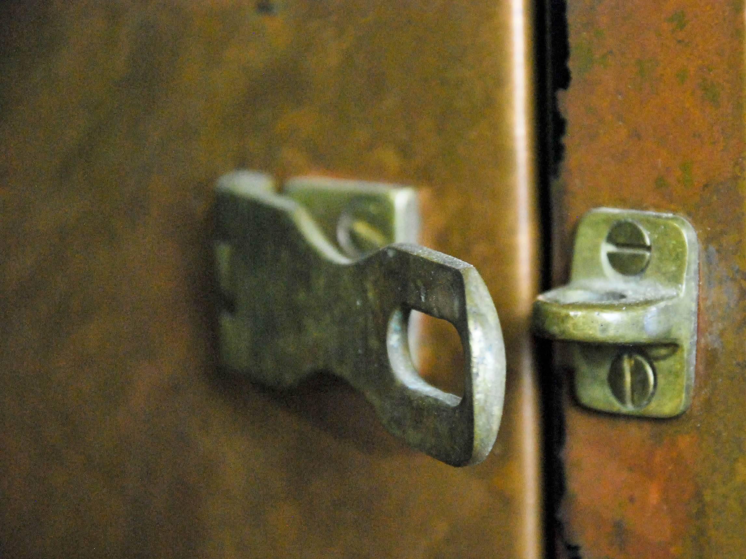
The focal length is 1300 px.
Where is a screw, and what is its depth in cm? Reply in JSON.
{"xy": [632, 380], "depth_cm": 23.1}
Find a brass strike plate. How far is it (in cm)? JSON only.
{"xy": [629, 312], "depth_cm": 21.9}
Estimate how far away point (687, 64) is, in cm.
22.3
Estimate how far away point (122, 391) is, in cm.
30.7
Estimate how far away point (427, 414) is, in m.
0.227
